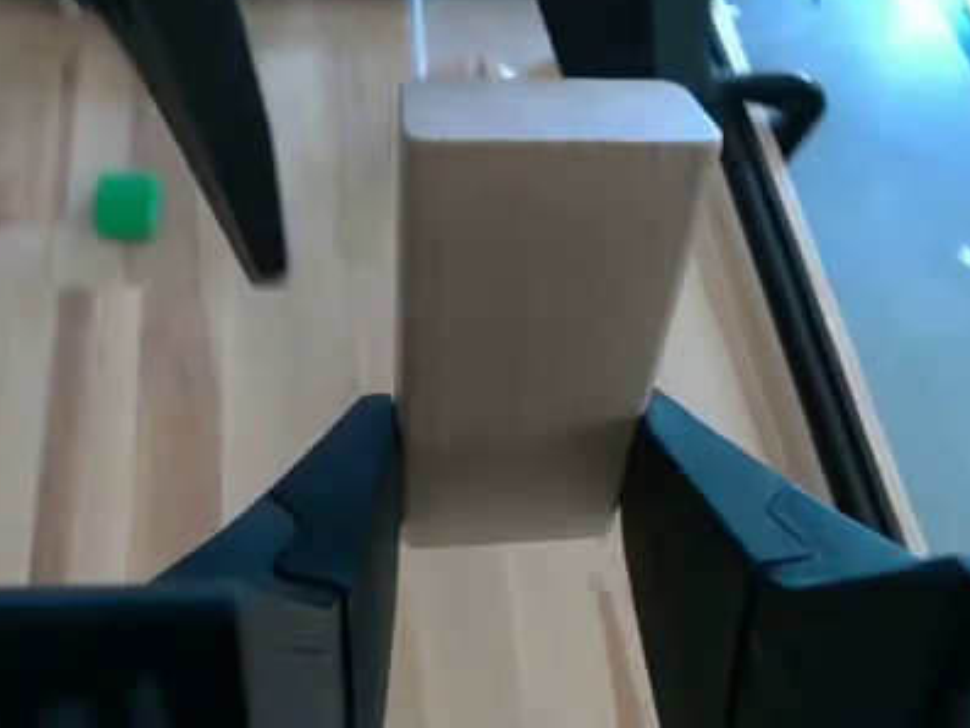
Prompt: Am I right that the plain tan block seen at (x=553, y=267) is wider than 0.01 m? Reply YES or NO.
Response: YES

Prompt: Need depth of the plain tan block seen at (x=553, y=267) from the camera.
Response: 8.0 cm

